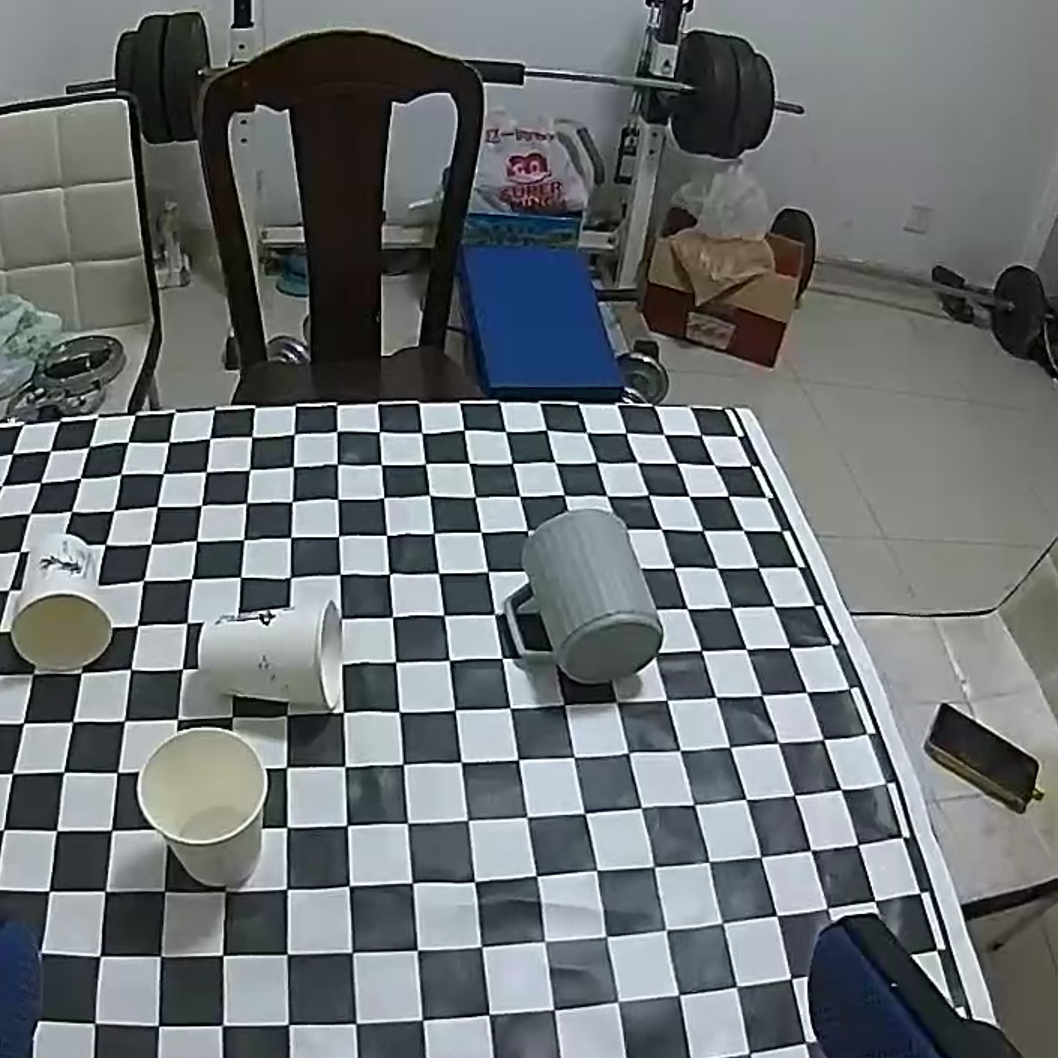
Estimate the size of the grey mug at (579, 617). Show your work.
Real size ≈ 11.9 cm
Edge pixels: (546, 522), (603, 682)
Size in the image = √((603 - 546)² + (682 - 522)²) = 170 px
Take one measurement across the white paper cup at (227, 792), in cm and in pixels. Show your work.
Real size ≈ 6.9 cm
Edge pixels: (165, 841), (261, 766)
Size in the image = √((261 - 165)² + (841 - 766)²) = 122 px
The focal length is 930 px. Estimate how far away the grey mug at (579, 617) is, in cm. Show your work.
Distance from the camera = focal length · real size / size in the image = 930 · 11.9 / 170 = 65.1 cm
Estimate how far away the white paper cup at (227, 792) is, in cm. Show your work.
Distance from the camera = focal length · real size / size in the image = 930 · 6.9 / 122 = 52.6 cm
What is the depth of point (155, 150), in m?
2.014
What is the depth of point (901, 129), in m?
2.138
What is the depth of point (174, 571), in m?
0.704
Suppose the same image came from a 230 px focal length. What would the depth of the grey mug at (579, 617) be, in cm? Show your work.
Distance from the camera = focal length · real size / size in the image = 230 · 11.9 / 170 = 16.1 cm
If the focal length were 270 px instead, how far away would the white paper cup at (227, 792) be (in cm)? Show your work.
Distance from the camera = focal length · real size / size in the image = 270 · 6.9 / 122 = 15.3 cm
